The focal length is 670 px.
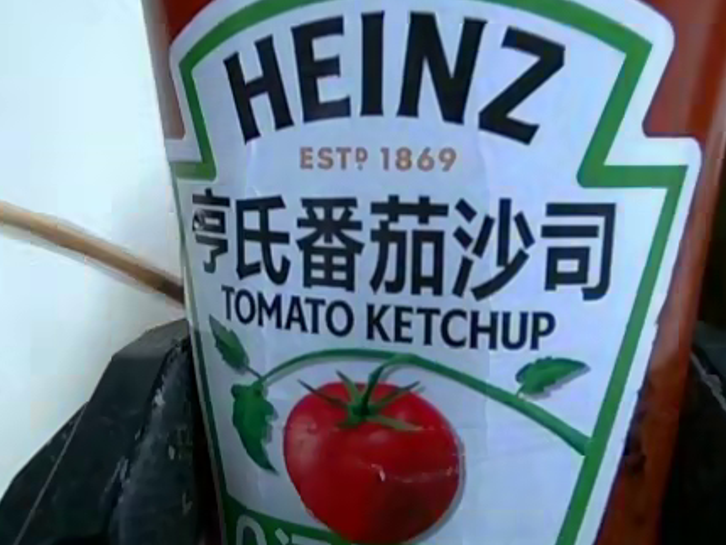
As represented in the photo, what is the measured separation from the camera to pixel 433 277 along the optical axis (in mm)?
60

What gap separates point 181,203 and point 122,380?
21 millimetres

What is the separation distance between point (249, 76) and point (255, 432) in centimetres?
3.5

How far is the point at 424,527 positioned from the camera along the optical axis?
0.064 metres

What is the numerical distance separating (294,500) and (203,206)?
1.21 inches

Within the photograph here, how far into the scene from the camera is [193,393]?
0.076 m

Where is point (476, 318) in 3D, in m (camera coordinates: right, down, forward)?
(0.010, 0.004, 0.060)

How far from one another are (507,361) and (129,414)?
3.8 centimetres

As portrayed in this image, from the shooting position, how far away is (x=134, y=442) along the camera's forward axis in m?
0.064

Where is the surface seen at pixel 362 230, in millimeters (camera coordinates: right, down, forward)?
(0, -4, 61)

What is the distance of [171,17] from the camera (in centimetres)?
6.3

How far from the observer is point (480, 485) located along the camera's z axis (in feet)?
0.205

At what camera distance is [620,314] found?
6.2cm

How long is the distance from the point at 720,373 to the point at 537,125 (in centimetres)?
3.5

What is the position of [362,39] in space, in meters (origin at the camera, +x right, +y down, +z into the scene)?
(0.000, -0.020, 0.057)

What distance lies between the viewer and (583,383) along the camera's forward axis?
6.2 cm

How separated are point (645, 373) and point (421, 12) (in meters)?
0.039

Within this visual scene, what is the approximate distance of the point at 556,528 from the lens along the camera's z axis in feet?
0.211
